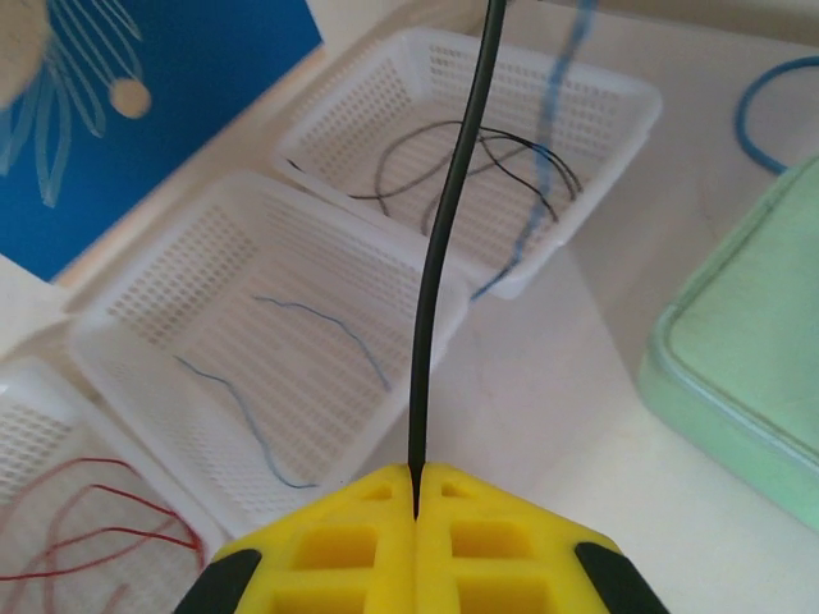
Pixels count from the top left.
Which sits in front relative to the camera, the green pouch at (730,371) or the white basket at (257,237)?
The green pouch is in front.
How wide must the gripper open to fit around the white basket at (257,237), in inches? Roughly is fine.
It measures about 11 inches.
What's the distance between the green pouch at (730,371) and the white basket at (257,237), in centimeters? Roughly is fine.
Around 50 centimeters.
